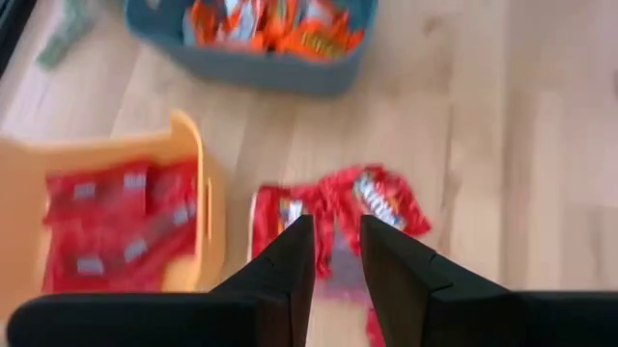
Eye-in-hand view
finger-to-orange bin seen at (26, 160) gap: 29.8 centimetres
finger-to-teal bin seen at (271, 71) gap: 19.0 centimetres
